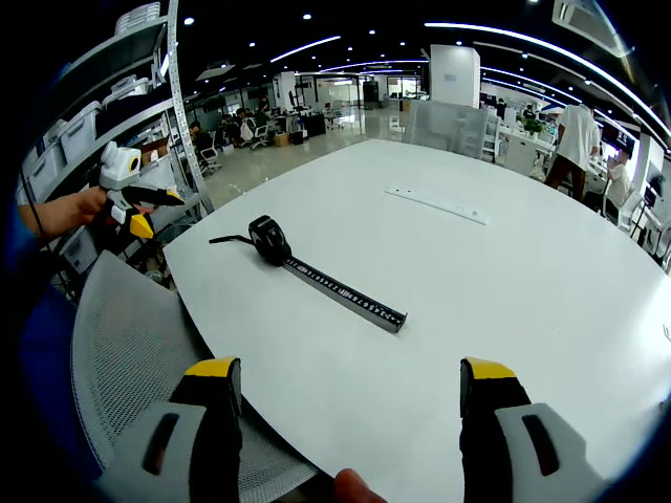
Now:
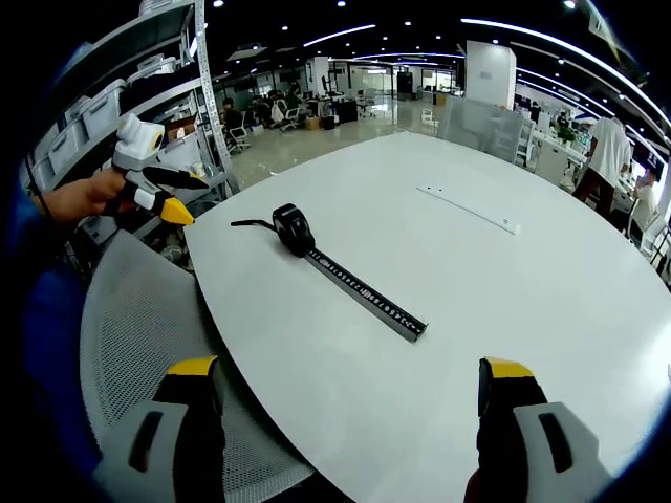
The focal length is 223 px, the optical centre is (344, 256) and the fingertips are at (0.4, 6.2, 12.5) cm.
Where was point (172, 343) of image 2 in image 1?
[164, 359]
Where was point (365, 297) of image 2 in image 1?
[344, 296]
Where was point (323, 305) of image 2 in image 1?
[305, 309]
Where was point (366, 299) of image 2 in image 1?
[345, 298]
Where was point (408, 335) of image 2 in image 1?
[389, 327]
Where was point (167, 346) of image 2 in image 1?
[159, 362]
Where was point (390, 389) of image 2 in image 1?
[379, 381]
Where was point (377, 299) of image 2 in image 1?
[356, 296]
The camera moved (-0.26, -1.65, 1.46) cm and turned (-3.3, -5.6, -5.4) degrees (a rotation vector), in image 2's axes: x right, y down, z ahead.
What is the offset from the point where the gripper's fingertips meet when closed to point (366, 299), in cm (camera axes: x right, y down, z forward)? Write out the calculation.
In image 1: (345, 298)
Lens distortion: small
Without the rotation = (345, 298) rotated by (3.3, 5.6, 5.4) degrees = (363, 286)
Shift in y = 286 - 299 = -13 px
Pixels from centre = 286 - 256 = 30 px
Depth = (focal length × move down - pixels from centre × move ahead) / shift = (223 × (-1.65) - 30 × 1.46) / (-13) = (-367.95 - 43.8) / (-13) = -411.75 / (-13) = 31.7 cm
Right of the camera = (x - centre x) × depth / focal length = (366 - 344) × 31.7 / 223 = 3.1 cm
Down from the camera = (y - centre y) × depth / focal length = (299 - 256) × 31.7 / 223 = 6.1 cm
Offset = (right, down, depth) - fingertips = (3.1, 6.1, 31.7) - (0.4, 6.2, 12.5) = (2.7, -0.1, 19.2) cm
Is that point where the fingertips would close? no
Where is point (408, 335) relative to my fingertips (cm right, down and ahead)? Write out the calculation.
In image 1: (389, 327)
Lens distortion: too large to triangulate
Depth ≈ 27.7 cm
Right of the camera ≈ 8.5 cm
Down from the camera ≈ 10.5 cm
Offset = (right, down, depth) - fingertips = (8.5, 10.5, 27.7) - (0.4, 6.2, 12.5) = (8.1, 4.3, 15.2) cm
Is that point where the fingertips would close? no
